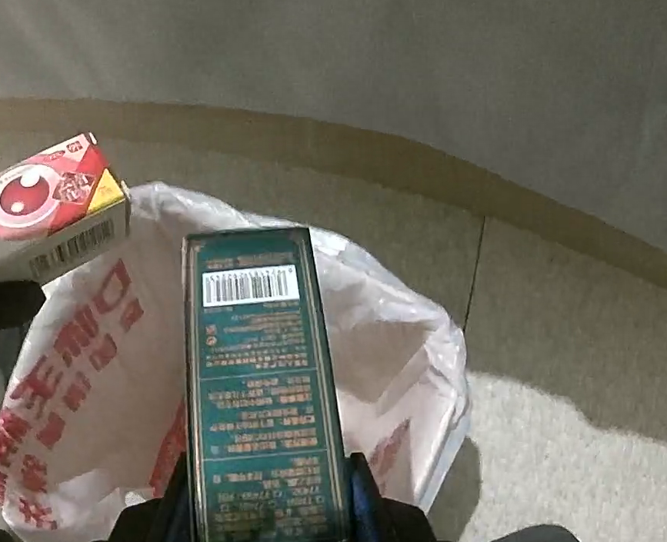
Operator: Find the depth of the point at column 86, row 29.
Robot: 0.219 m
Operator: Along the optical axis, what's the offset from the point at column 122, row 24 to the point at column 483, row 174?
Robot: 0.210 m
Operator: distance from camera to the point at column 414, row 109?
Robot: 0.255 m
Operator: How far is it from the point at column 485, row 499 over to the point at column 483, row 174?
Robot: 0.312 m
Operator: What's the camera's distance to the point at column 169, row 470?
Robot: 0.369 m
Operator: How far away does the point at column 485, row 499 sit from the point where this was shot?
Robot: 0.414 m
